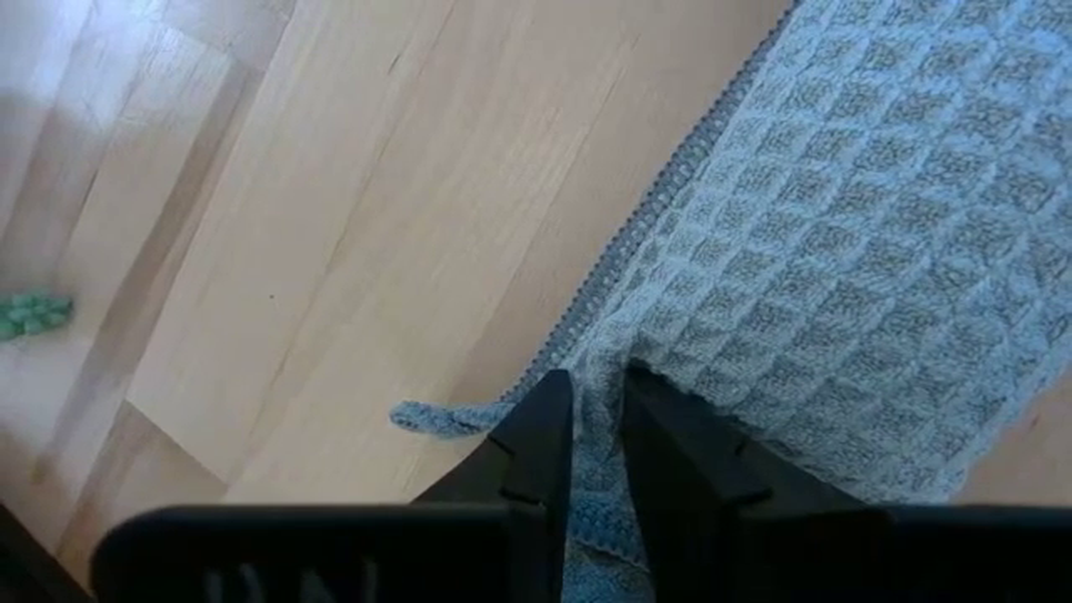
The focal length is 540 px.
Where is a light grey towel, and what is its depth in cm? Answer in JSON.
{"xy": [831, 277], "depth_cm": 8.3}
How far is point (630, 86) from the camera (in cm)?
11.8
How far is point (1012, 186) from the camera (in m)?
0.077
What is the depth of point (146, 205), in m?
0.157
